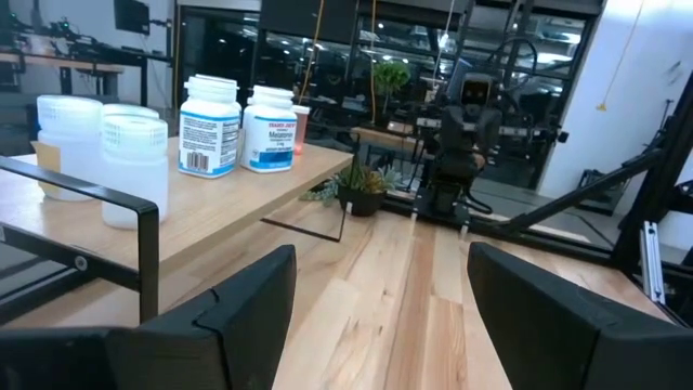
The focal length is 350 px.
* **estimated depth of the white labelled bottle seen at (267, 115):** 33.9 centimetres
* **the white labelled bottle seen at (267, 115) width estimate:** 5.2 centimetres
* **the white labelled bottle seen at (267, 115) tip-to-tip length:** 8.3 centimetres
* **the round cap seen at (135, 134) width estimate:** 2.2 centimetres
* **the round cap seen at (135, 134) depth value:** 18.4 centimetres
